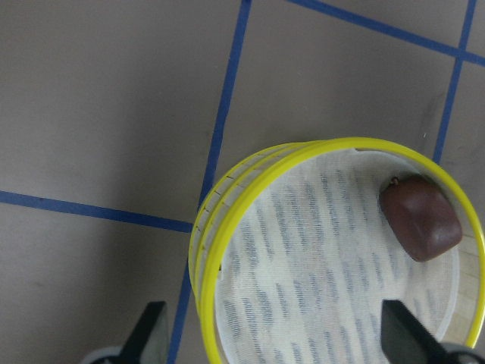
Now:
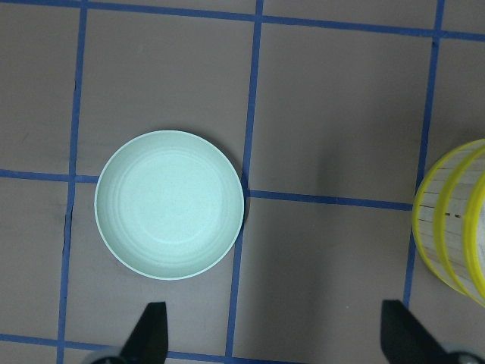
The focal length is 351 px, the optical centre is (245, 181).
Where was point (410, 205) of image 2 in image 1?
[190, 225]
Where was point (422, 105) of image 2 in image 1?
[220, 83]
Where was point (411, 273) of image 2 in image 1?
[183, 319]
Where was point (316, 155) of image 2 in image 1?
[50, 136]
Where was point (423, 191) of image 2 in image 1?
[204, 207]
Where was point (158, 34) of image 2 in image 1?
out of view
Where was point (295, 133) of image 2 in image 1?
[18, 97]
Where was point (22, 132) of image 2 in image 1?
out of view
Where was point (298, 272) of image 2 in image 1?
[7, 315]
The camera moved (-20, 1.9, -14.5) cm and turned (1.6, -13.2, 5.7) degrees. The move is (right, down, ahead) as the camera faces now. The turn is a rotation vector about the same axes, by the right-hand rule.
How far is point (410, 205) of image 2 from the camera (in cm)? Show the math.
Match in image 1: (190, 225)
Lens distortion: small
Corrected for the turn = (190, 225) rotated by (-1.6, 13.2, -5.7) degrees = (276, 236)
Shift in x = 276 − 410 = -134 px
Pixels from centre = 276 − 245 = 31 px
Depth = (focal length × move right − pixels from centre × move ahead) / shift = (351 × (-20) − 31 × (-14.5)) / (-134) = (-7020 − (-449.5)) / (-134) = -6570.5 / (-134) = 49.0 cm
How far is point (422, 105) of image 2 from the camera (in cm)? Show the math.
Match in image 1: (220, 83)
Lens distortion: small
Corrected for the turn = (220, 83) rotated by (-1.6, 13.2, -5.7) degrees = (292, 92)
Shift in x = 292 − 422 = -130 px
Pixels from centre = 292 − 245 = 47 px
Depth = (focal length × move right − pixels from centre × move ahead) / shift = (351 × (-20) − 47 × (-14.5)) / (-130) = (-7020 − (-681.5)) / (-130) = -6338.5 / (-130) = 48.8 cm
